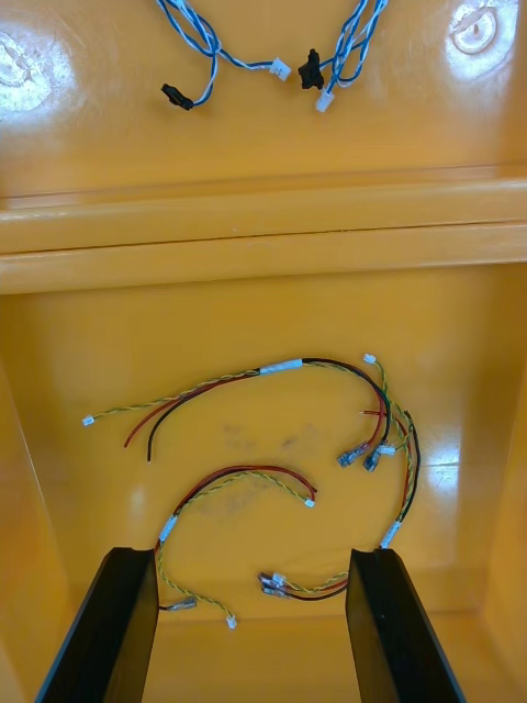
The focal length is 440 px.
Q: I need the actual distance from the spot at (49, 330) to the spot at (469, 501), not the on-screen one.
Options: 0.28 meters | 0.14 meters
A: 0.28 meters
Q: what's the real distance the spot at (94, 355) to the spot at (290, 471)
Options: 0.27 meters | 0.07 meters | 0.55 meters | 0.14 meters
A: 0.14 meters
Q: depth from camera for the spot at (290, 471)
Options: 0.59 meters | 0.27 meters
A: 0.27 meters
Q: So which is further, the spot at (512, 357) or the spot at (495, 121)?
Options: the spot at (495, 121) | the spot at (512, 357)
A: the spot at (512, 357)
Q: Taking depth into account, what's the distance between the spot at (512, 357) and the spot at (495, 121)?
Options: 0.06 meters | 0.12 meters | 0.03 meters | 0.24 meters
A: 0.12 meters
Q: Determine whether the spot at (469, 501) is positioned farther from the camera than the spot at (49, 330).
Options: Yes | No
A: Yes
